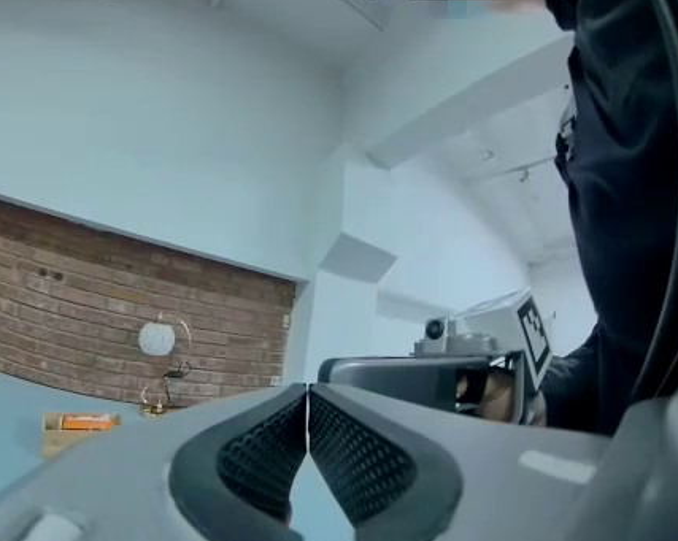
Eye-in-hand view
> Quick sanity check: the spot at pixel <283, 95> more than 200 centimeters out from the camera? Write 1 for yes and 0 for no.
0
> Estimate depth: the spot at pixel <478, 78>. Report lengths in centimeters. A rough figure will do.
76 centimeters
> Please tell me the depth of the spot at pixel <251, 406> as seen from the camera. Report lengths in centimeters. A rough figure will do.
8 centimeters
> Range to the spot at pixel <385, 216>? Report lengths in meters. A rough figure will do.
1.24 meters
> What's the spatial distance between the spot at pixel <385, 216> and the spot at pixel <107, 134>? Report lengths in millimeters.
1343 millimeters
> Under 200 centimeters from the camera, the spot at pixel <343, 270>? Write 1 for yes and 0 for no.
1
